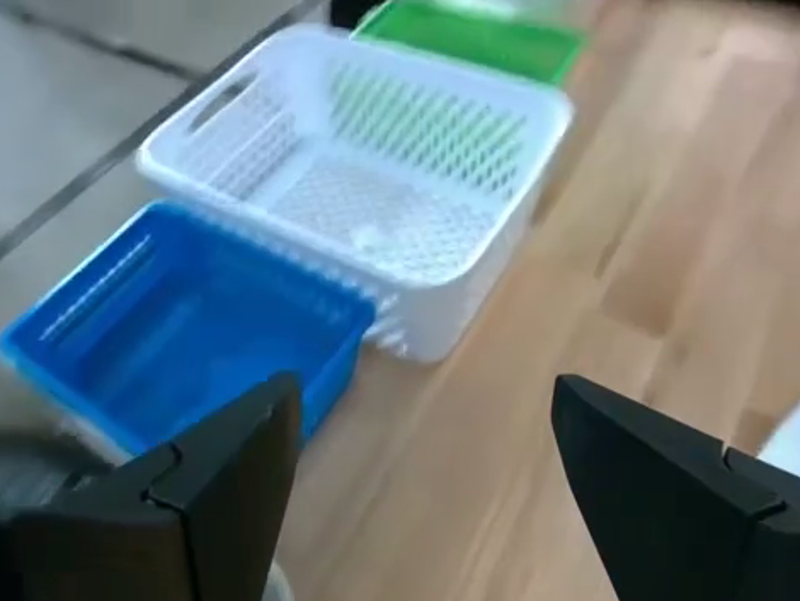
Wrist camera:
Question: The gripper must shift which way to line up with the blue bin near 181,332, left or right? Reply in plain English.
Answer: Going by the photo, left.

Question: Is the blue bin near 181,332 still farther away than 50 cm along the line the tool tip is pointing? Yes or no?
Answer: no

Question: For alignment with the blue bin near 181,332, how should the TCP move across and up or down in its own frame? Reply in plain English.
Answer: Move the gripper 12.7 cm left and 6.7 cm down.

